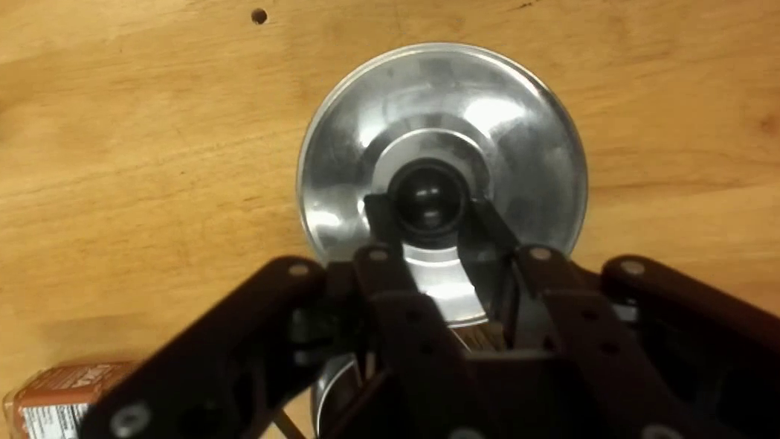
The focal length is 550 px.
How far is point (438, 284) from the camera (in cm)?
17.9
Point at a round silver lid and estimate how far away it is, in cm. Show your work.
Pixel: (445, 103)
Edges: (299, 155), (580, 144)
Apparent span = √((580 − 299)² + (155 − 144)²) = 281 px
Real span ≈ 9.0 cm
Distance from the camera = focal length × real span ÷ apparent span = 550 × 9.0 ÷ 281 = 17.6 cm
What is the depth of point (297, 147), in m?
0.33
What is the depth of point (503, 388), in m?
0.09
